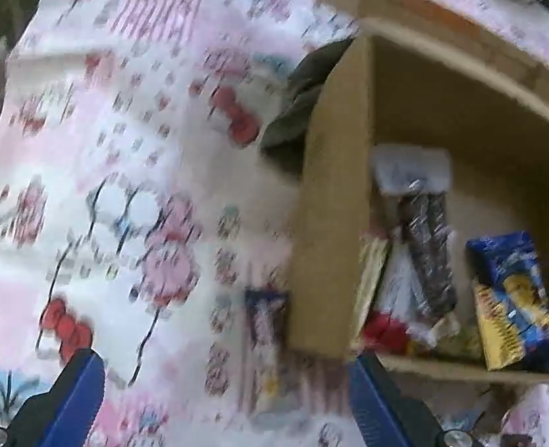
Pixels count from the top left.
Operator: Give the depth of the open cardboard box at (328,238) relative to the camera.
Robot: 21.7 centimeters
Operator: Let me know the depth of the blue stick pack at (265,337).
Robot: 24.5 centimeters
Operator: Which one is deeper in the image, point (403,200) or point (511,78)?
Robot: Point (511,78)
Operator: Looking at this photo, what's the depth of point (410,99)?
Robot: 26.6 centimeters
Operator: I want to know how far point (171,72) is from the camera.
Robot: 32.0 centimeters
